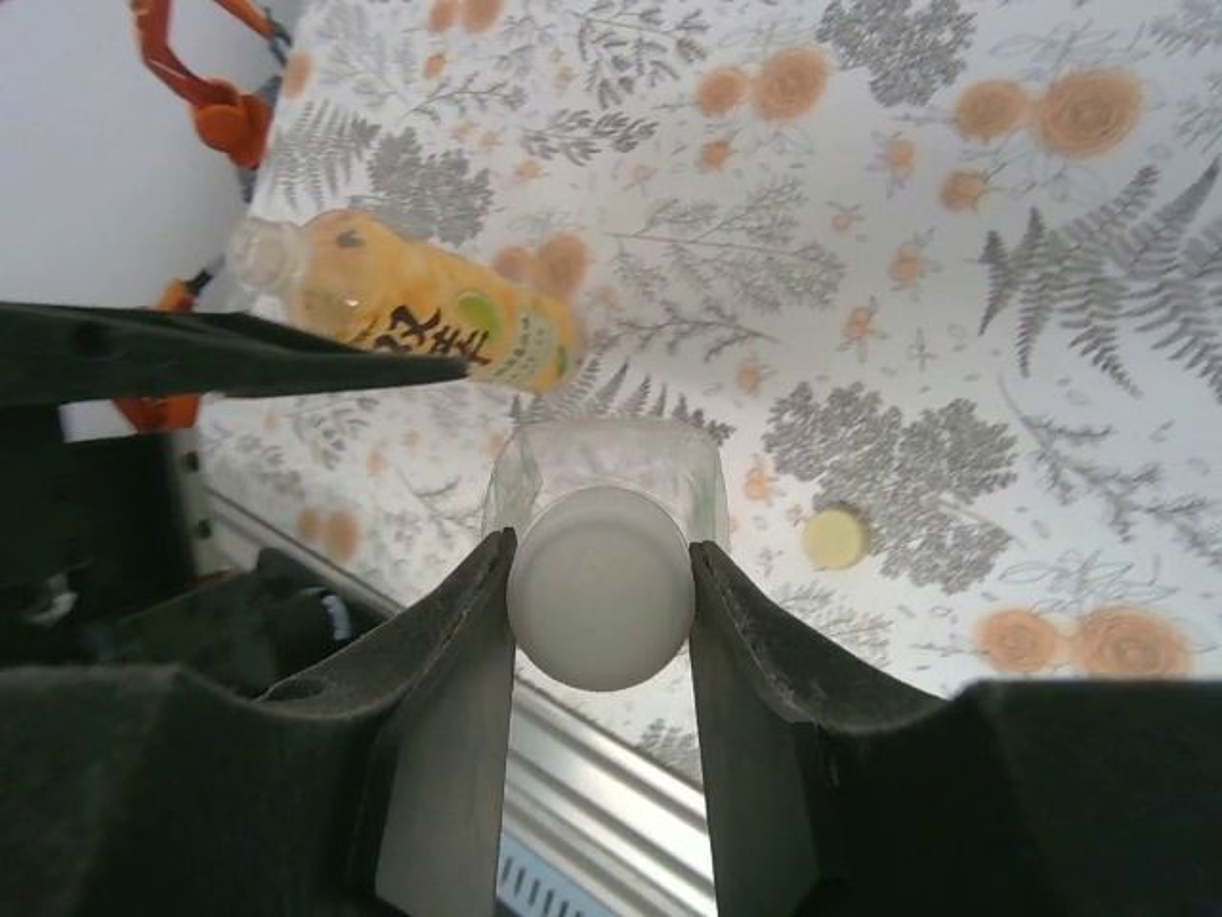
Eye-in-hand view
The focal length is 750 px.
1. Rotating the picture 90 degrees counterclockwise, which would sit farther right, the amber-yellow bottle located at (409, 316) or the yellowish cap located at (835, 539)?
The yellowish cap.
2. If this photo were rotated a quarter turn clockwise, would the amber-yellow bottle located at (409, 316) end up above or below the yellowish cap located at (835, 539)?
Above.
3. If a person looks straight into the lens, is the pale whitish cap located at (600, 591) on their left side relative to the yellowish cap located at (835, 539)?
No.
4. From the camera, which is not to the left of the other, the amber-yellow bottle located at (409, 316) or the pale whitish cap located at (600, 591)?
The pale whitish cap.
5. In top-left-origin pixel coordinates, is the y of the amber-yellow bottle located at (409, 316) minus the y of the pale whitish cap located at (600, 591) positive or negative?
Negative.
